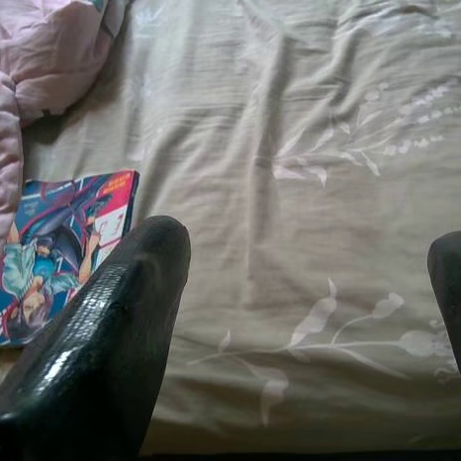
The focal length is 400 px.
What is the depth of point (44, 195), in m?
0.501
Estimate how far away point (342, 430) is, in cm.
35.8
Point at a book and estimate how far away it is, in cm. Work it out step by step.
Position in the image: (56, 238)
Opposite edges: (24, 345), (88, 176)
Apparent size = sqrt((88 - 24)^2 + (345 - 176)^2) = 181 px
True size: about 21.0 cm
Distance from the camera = focal length * true size / apparent size = 400 * 21.0 / 181 = 46.4 cm
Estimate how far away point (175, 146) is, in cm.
50.6
